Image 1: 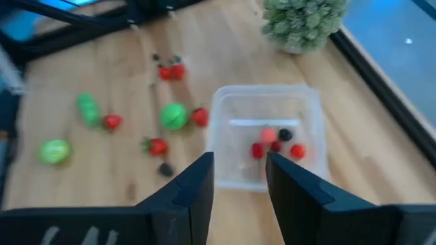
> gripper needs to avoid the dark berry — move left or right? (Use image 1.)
left
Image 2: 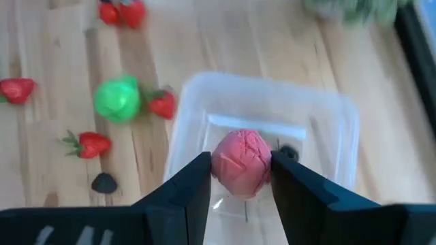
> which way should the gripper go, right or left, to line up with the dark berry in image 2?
left
